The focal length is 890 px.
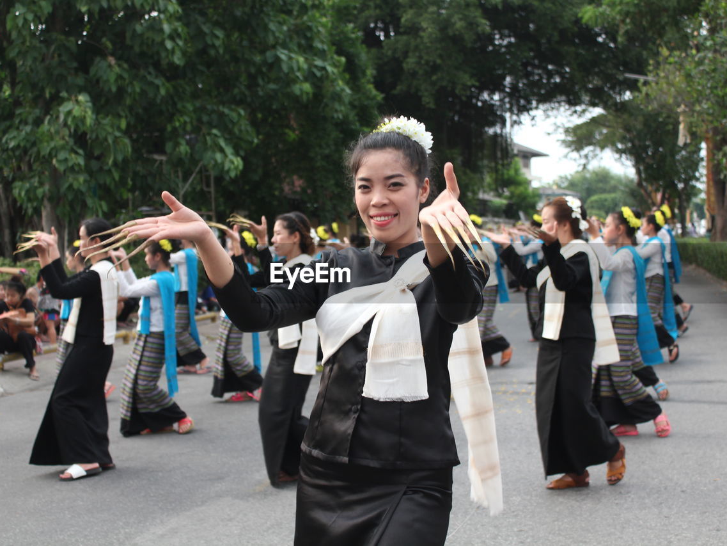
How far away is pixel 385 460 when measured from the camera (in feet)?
7.93

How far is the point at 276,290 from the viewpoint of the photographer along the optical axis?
2503mm

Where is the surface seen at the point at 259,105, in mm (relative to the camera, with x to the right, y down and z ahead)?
(-2004, -3222, 17102)

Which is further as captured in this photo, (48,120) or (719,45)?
(719,45)

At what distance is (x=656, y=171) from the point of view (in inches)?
1553

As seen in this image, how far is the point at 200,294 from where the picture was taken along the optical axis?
1763 centimetres

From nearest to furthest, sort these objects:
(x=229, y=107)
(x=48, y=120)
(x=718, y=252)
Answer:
(x=48, y=120) < (x=229, y=107) < (x=718, y=252)

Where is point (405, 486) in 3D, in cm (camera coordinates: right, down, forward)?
(12, 59, 243)

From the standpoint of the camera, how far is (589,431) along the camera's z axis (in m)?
5.32

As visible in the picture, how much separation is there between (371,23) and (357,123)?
630cm

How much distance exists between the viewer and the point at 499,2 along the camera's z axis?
82.4 ft

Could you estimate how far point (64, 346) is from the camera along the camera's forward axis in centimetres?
653

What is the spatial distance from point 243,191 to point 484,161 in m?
13.9

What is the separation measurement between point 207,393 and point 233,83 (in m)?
7.92

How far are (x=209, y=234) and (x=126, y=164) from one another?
39.9 feet

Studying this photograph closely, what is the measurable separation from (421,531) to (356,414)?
1.17 ft

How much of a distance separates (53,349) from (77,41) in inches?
180

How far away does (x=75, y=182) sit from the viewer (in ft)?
39.4

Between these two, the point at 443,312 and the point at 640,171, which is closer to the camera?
the point at 443,312

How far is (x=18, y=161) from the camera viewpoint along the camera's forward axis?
13418 millimetres

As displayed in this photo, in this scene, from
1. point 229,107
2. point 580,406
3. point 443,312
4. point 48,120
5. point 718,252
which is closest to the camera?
point 443,312

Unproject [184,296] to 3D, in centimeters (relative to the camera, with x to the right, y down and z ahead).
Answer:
(-188, 24, 936)

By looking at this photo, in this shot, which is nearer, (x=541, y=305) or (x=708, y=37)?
(x=541, y=305)
